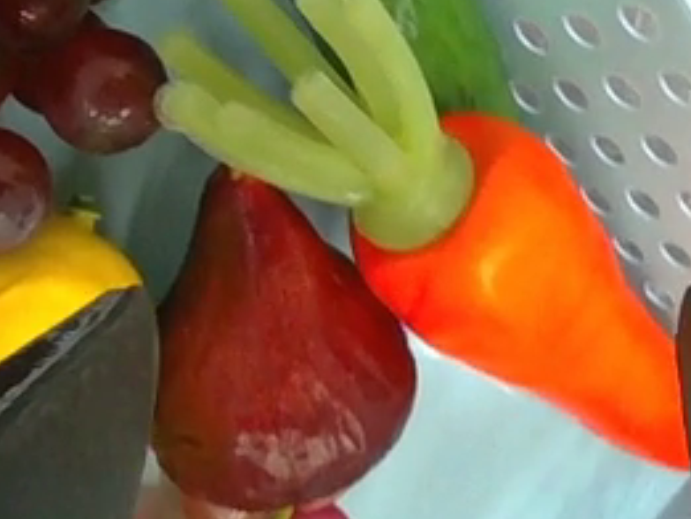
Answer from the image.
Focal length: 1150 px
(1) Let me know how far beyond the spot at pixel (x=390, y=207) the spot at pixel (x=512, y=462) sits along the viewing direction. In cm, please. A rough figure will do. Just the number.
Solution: 9
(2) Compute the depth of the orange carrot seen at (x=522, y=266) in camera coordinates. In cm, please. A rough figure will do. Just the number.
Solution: 19
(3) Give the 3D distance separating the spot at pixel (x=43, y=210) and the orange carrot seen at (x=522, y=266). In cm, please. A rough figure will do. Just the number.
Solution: 8
